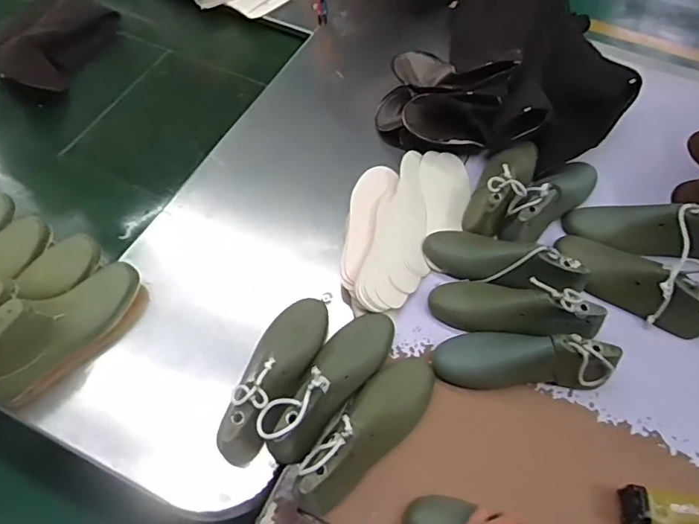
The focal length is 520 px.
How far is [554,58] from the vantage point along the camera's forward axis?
3.306 feet

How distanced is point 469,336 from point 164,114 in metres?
0.75

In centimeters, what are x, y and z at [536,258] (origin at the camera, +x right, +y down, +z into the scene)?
(26.9, -0.5, 74.4)

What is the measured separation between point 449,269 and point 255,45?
79.4 centimetres

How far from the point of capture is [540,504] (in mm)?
630

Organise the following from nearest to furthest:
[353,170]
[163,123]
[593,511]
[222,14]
[593,511] < [353,170] < [163,123] < [222,14]

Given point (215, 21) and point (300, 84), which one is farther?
point (215, 21)

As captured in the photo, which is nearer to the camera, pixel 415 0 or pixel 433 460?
pixel 433 460

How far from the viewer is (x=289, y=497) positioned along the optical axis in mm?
647

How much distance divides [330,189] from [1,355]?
1.785 ft

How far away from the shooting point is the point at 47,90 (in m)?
1.08

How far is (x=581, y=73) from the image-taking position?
3.195 ft

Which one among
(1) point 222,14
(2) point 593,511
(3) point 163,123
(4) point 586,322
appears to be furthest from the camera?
(1) point 222,14

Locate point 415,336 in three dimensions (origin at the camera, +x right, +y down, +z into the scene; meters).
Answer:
(0.097, 0.110, 0.769)

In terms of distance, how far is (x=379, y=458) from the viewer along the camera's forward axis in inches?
26.07

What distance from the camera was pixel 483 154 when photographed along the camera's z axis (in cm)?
95.1

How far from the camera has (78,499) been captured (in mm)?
1213

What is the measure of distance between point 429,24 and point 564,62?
1.323 feet

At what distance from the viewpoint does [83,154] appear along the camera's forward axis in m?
1.00

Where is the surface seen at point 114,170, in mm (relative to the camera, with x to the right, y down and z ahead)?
(-445, -172, 979)

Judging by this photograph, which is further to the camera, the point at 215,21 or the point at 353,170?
the point at 215,21

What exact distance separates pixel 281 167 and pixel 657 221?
62.6 cm

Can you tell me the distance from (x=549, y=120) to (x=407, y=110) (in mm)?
243
